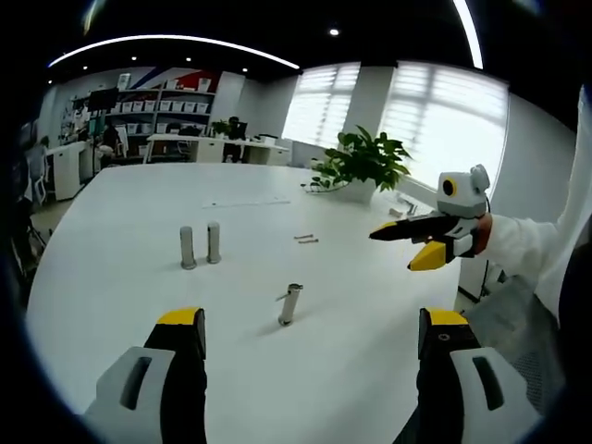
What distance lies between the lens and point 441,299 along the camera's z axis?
0.344 meters

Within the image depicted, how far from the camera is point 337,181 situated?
32.30 inches

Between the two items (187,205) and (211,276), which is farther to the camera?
(187,205)

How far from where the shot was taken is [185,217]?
0.383 meters

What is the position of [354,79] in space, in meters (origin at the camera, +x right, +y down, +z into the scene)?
(0.790, -2.561, 2.657)

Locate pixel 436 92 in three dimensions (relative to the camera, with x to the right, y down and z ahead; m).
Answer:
(1.700, -1.797, 1.756)

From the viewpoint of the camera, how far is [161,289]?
201 mm

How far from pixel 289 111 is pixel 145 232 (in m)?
4.463

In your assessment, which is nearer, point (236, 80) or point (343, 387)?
point (343, 387)

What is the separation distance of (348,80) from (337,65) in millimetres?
573

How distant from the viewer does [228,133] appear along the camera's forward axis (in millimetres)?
2978

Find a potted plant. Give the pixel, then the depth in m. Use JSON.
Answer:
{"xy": [363, 162], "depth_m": 0.830}

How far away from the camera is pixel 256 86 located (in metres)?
4.504

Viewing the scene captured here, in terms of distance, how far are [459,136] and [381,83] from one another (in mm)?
1413

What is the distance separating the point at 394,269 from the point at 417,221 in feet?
0.596

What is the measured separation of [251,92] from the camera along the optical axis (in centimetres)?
448.6

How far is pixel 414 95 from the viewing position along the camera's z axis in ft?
6.533

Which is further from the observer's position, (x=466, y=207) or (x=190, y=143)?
(x=190, y=143)
